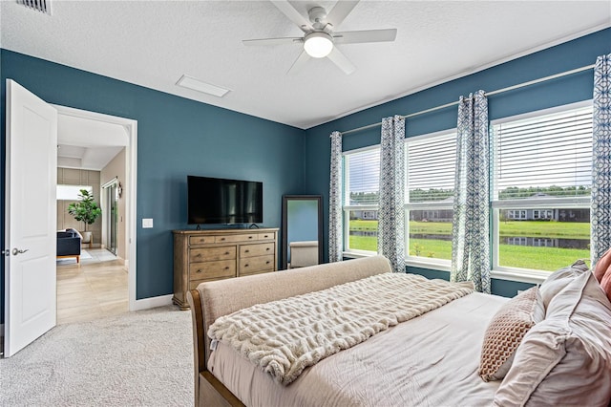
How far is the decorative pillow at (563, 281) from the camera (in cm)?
146.1
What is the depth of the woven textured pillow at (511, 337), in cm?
107.6
